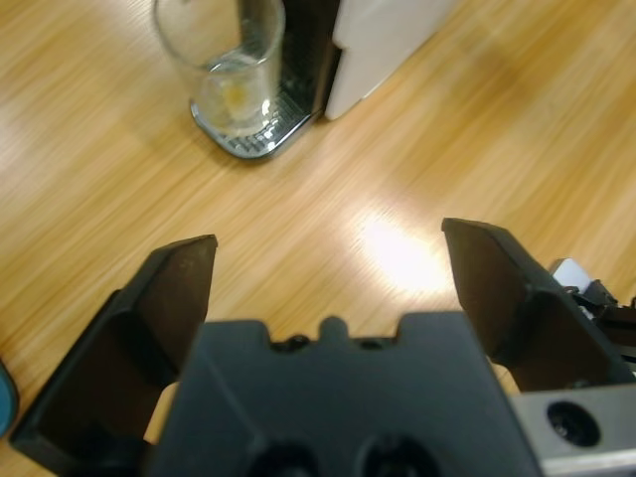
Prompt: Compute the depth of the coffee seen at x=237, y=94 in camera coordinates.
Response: 19.0 cm

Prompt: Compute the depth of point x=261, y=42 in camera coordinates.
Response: 22.4 cm

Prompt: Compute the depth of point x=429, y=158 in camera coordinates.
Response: 30.3 cm

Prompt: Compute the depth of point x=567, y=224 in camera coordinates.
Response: 32.5 cm

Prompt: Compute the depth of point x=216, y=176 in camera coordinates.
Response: 26.5 cm

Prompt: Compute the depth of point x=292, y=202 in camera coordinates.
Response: 27.6 cm

